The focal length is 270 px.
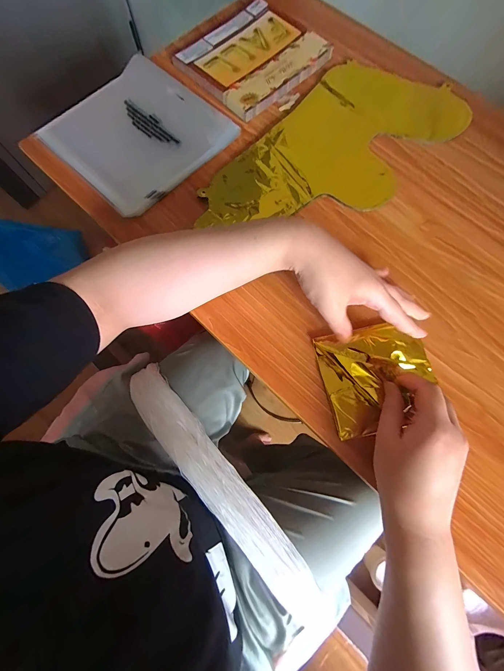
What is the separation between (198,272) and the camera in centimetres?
27.0

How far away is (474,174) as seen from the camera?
1.244 ft

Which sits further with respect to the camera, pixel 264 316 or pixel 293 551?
pixel 293 551

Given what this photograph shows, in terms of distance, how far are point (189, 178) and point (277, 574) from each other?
1.910ft

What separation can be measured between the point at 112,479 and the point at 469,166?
0.60 meters

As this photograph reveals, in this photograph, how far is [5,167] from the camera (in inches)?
42.95

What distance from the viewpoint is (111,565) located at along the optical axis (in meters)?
0.24

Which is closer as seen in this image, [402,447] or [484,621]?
[402,447]

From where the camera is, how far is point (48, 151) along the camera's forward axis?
37.8 cm

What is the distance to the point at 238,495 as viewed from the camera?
1.386ft

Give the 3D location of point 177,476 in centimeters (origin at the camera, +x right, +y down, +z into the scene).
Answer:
(-11.8, 22.4, 43.1)

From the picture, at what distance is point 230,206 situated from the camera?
363 millimetres

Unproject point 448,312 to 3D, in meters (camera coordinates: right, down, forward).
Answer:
(0.237, -0.028, 0.327)

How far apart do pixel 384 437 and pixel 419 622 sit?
5.44 inches

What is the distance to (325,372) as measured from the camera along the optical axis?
30.8 cm

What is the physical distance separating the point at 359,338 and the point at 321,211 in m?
0.17

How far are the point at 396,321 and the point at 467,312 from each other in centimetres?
13.0

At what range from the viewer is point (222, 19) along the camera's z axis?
0.43 meters

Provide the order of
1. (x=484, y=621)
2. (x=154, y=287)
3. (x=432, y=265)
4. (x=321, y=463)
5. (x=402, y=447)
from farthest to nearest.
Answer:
(x=484, y=621) → (x=321, y=463) → (x=432, y=265) → (x=154, y=287) → (x=402, y=447)

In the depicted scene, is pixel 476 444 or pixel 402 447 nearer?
pixel 402 447

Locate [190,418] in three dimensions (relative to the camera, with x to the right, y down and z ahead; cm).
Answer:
(-10.0, 13.6, 44.4)

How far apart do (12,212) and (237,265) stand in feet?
5.03

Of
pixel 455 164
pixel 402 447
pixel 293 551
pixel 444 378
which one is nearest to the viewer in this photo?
pixel 402 447
